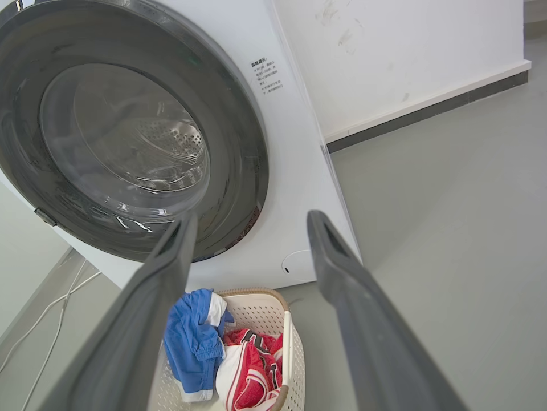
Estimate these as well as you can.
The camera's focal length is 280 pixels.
the spot at (x=72, y=67) observed depth: 37.7 centimetres
additional distance the spot at (x=436, y=162) beyond the spot at (x=306, y=165): 38.7 centimetres
more remote of the spot at (x=313, y=17) and the spot at (x=61, y=186): the spot at (x=313, y=17)
the spot at (x=252, y=132) distance from lens: 38.9 centimetres
est. distance the spot at (x=247, y=25) to the spot at (x=72, y=67): 26.2 centimetres
the spot at (x=247, y=25) distance to camera: 35.1 centimetres
